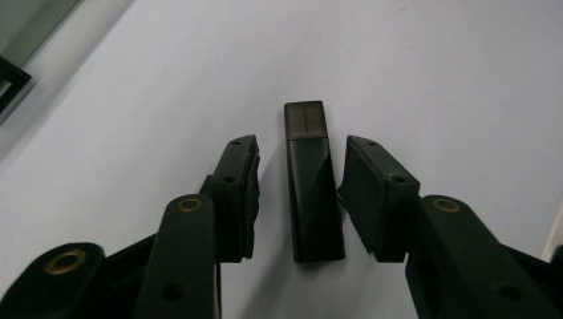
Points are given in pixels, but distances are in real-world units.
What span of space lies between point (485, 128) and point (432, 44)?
0.144 feet

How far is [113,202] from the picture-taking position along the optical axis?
114 millimetres

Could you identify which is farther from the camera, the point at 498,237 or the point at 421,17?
the point at 421,17

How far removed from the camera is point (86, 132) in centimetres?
12.0

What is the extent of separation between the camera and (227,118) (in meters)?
0.12

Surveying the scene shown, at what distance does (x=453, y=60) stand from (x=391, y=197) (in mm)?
93

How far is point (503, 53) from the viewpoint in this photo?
0.13m

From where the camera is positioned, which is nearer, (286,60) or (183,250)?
(183,250)

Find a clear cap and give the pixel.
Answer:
(306, 121)

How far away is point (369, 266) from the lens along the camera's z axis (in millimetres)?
109

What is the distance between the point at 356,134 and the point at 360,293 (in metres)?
0.06

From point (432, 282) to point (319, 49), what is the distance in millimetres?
102

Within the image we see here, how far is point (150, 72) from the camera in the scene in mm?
126

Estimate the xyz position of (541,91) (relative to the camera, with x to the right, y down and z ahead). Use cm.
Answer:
(11.4, -3.0, 12.6)

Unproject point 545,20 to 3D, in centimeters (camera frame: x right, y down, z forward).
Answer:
(12.3, -6.5, 13.4)

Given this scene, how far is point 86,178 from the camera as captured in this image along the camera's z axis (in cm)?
11.5

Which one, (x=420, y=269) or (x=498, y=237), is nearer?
(x=420, y=269)

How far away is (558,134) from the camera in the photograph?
0.12 meters
